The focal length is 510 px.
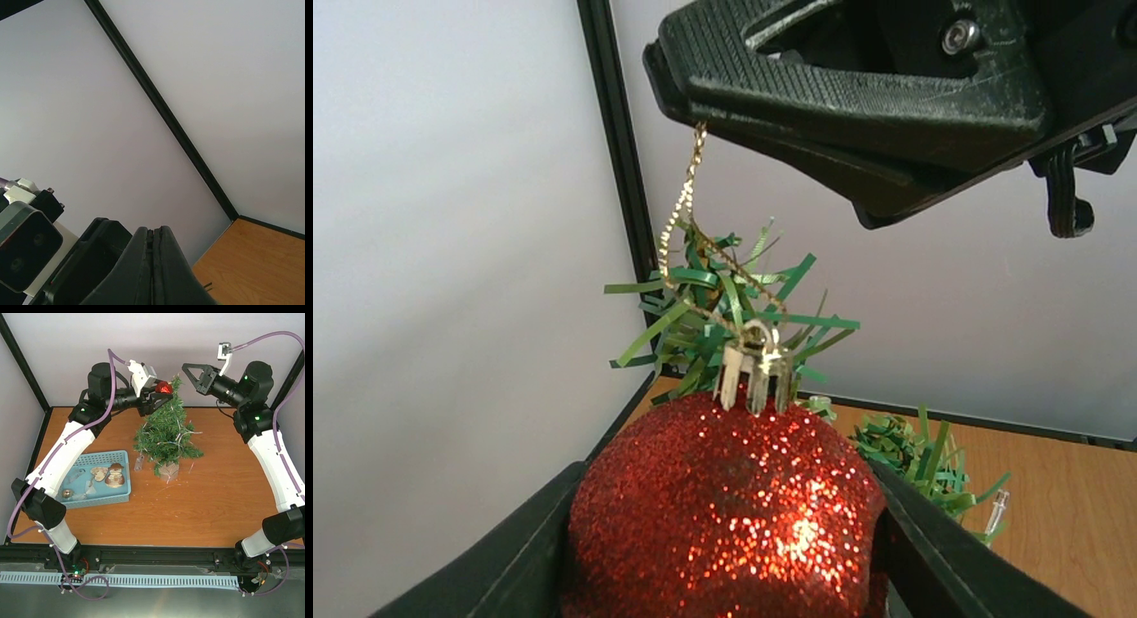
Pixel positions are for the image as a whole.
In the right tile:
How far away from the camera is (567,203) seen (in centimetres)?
64.3

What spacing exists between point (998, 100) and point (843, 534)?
0.296 ft

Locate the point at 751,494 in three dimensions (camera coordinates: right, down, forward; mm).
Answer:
(4, 26, 72)

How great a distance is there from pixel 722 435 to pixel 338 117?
461 mm

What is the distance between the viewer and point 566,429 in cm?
68.3

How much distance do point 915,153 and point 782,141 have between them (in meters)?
0.030

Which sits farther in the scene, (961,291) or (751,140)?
(961,291)

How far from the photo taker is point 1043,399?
69.5cm

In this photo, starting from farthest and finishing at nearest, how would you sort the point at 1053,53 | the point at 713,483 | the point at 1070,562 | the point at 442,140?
the point at 1070,562, the point at 442,140, the point at 1053,53, the point at 713,483

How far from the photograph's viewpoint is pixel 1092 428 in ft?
2.265

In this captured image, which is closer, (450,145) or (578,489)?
(578,489)

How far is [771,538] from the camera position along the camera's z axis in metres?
0.069

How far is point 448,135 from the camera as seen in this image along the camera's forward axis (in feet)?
1.561

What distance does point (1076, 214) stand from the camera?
0.183 meters

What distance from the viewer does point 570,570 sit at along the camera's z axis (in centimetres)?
7.6

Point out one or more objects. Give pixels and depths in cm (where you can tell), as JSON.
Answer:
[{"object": "ball", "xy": [725, 515], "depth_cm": 7.0}, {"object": "gold thread", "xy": [680, 200]}]

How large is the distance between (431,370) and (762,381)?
1.606 feet

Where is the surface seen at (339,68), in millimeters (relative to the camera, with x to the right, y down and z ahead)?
(-296, -188, 387)
